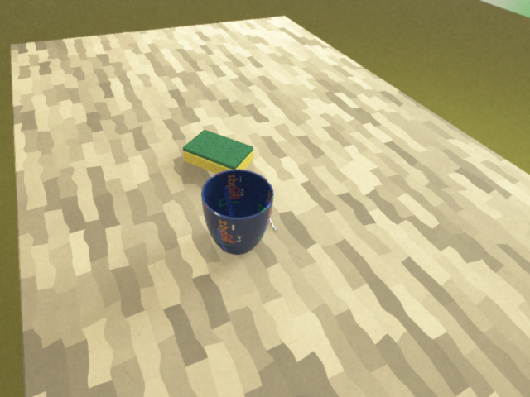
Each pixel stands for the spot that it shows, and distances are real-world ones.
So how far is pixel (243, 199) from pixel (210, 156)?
approximately 4.2 inches
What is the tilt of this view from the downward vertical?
approximately 46°
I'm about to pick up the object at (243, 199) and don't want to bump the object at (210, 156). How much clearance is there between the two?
approximately 2.7 inches
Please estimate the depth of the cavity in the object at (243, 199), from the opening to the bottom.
approximately 2.9 inches
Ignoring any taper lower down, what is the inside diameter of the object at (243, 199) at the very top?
approximately 2.9 inches
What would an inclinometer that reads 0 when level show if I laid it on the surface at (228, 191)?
approximately 85°
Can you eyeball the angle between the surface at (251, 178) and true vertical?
approximately 1°
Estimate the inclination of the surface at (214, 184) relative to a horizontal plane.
approximately 89°
